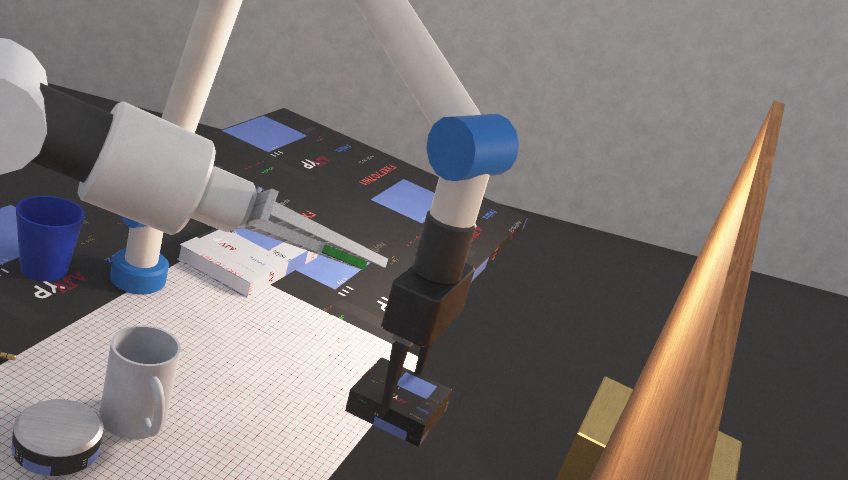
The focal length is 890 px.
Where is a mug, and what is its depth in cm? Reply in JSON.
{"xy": [139, 382], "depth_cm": 93.1}
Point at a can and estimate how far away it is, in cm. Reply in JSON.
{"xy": [57, 437], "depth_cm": 88.9}
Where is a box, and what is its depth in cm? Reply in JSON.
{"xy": [406, 404], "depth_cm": 87.9}
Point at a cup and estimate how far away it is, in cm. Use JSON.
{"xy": [44, 241], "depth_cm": 113.0}
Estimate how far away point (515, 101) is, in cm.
409.8
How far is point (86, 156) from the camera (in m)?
0.584
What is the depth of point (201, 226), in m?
1.411
